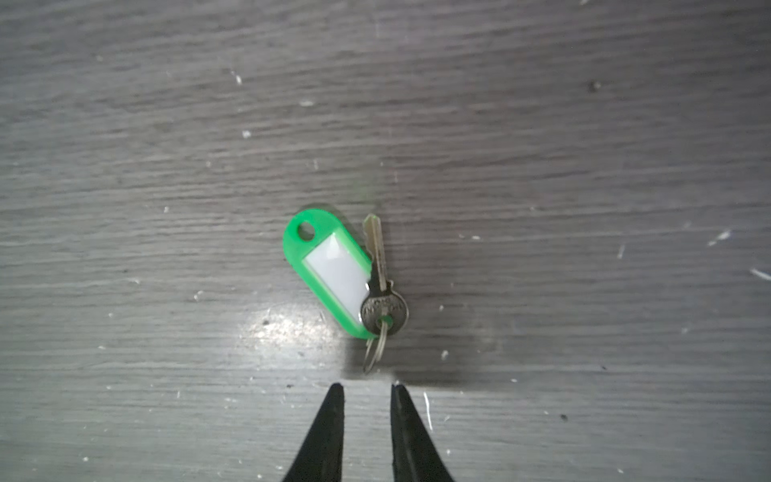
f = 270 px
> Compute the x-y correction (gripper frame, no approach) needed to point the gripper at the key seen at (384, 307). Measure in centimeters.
The gripper should go 0.7 cm right and 2.7 cm up.
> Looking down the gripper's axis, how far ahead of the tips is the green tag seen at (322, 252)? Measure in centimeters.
1.9 cm along the approach axis.
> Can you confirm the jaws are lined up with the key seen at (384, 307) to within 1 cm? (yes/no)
no
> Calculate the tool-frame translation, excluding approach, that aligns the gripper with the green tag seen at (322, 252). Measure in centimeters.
It's 1.4 cm left and 4.4 cm up.
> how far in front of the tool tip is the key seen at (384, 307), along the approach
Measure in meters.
Still 0.013 m.
